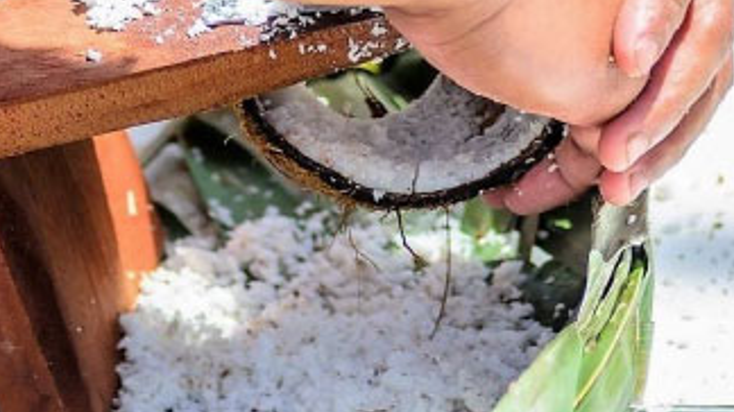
Question: what's the real distance the coconut half seen at 399,146 to the coconut shell seen at 372,195
Measure in centimetres. Digits only.
Answer: 2.7

Question: How far from the camera would you say the wooden bench leg is? Measure in centimetres. Digits only.
Answer: 91.2

Question: Please estimate the real-world length of the coconut shell, taking its longest visible dimension. Measure in centimetres. Digits only.
Answer: 11.1

